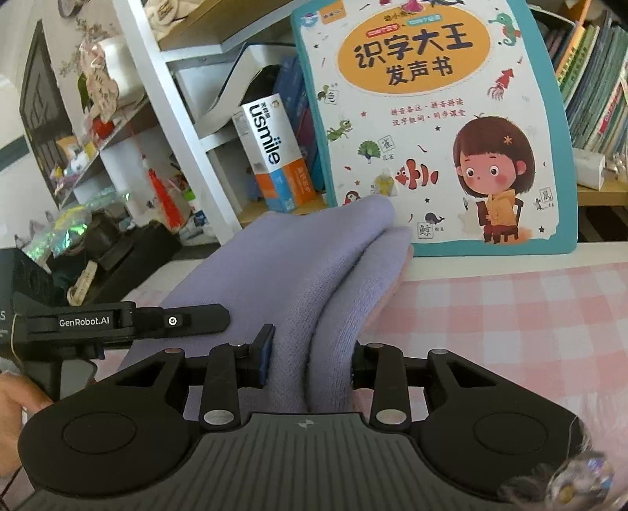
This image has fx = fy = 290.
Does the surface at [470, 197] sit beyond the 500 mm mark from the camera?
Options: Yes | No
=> No
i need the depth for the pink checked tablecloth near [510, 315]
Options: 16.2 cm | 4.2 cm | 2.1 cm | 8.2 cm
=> 16.2 cm
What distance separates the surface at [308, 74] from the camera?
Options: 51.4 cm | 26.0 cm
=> 26.0 cm
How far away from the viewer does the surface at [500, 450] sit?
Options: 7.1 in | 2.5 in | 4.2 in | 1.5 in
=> 1.5 in
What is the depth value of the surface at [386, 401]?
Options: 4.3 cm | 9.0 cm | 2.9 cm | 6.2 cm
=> 6.2 cm
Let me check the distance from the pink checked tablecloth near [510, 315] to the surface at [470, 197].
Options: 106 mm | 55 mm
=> 106 mm
